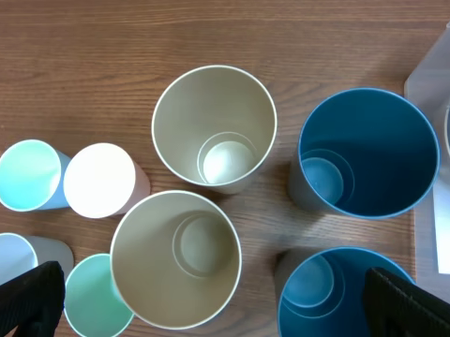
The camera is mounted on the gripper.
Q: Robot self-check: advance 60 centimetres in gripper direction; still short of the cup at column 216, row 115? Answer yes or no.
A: No.
